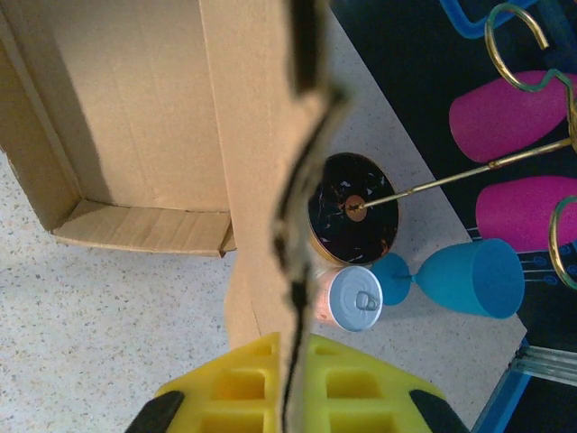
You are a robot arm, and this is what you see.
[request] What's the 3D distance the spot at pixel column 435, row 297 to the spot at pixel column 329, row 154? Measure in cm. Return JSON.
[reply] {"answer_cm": 22.9}
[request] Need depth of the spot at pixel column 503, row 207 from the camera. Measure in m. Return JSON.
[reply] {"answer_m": 0.379}
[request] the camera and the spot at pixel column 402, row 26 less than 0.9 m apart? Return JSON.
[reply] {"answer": true}
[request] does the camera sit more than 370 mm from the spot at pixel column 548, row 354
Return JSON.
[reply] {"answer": true}
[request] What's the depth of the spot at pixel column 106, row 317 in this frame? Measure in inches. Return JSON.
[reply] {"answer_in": 13.6}
